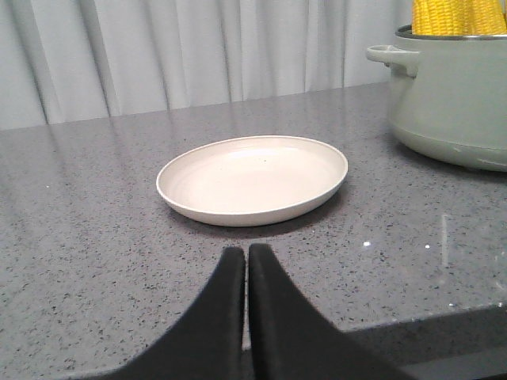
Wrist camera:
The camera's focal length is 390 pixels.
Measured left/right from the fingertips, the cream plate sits 0.5 inches right.
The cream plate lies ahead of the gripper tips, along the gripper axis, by 11.3 inches.
